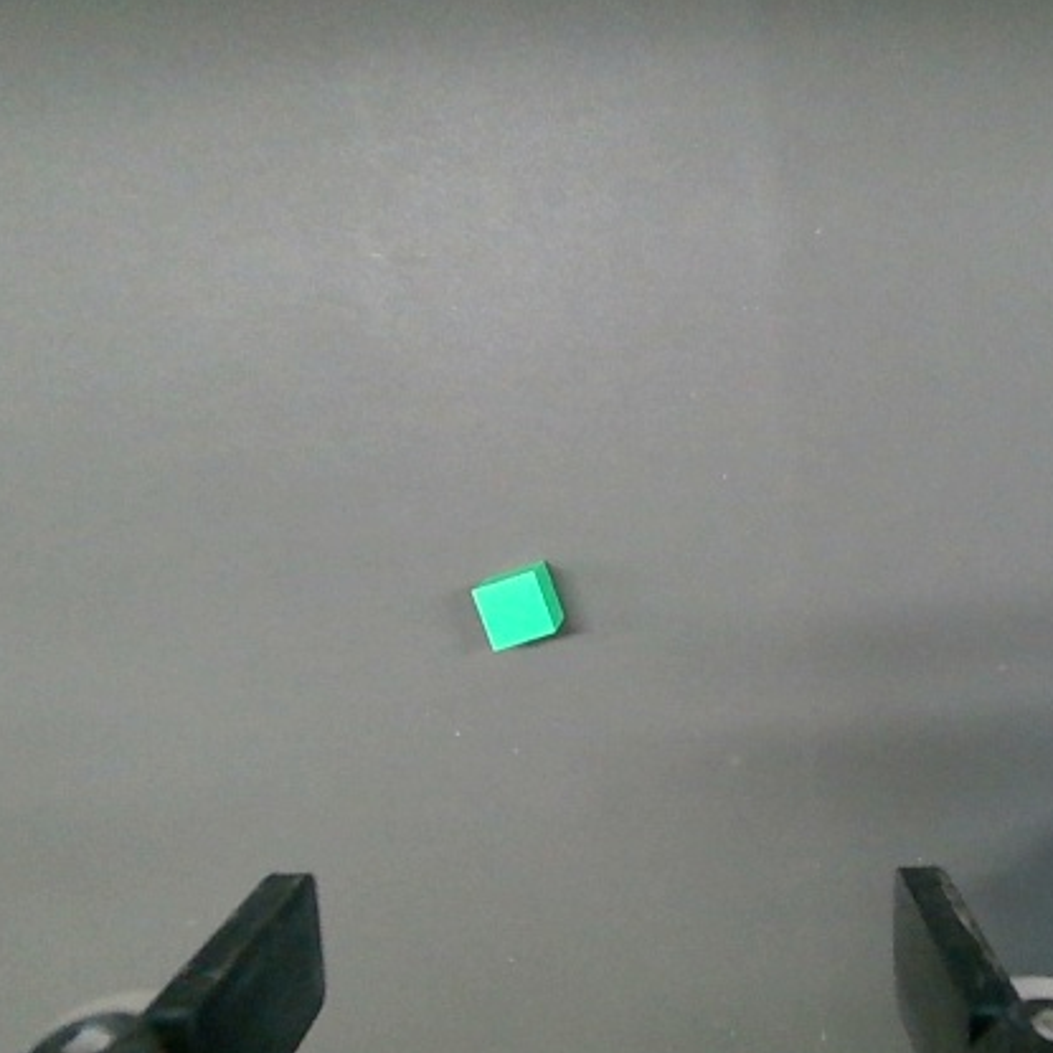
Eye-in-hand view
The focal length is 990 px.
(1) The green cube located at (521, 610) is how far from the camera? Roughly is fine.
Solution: That's 52 centimeters.
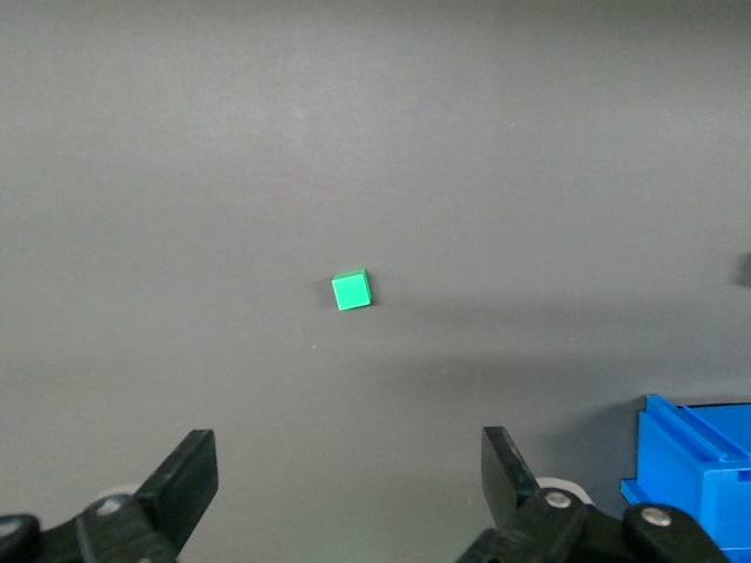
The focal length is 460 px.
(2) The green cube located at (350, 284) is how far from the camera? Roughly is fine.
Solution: That's 50 centimeters.
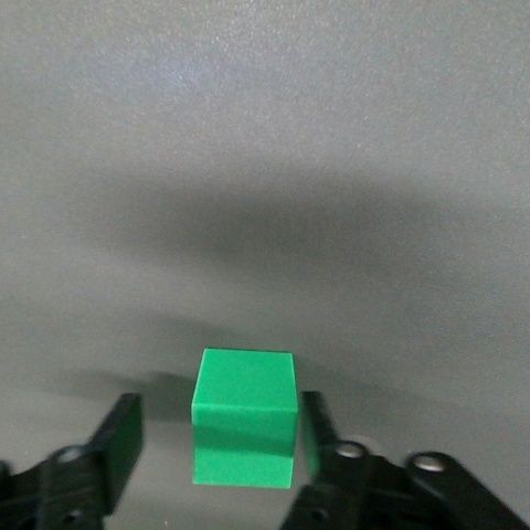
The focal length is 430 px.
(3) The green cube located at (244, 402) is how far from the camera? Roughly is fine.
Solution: That's 14 centimeters.
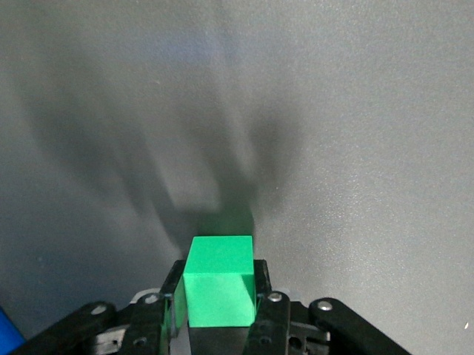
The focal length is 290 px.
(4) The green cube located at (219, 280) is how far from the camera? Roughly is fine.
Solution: That's 14 centimeters.
